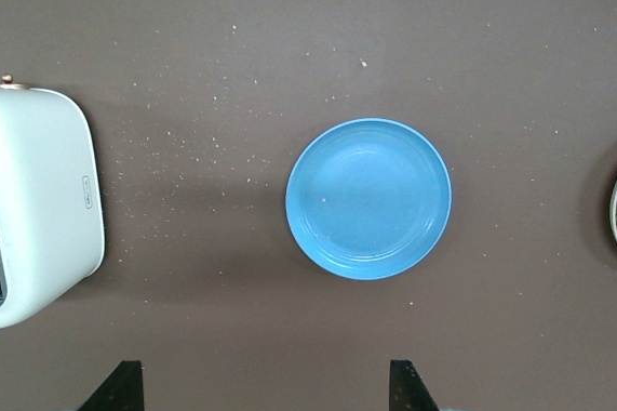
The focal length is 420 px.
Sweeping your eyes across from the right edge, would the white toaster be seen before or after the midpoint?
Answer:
after
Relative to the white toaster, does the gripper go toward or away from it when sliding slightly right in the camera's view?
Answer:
away from
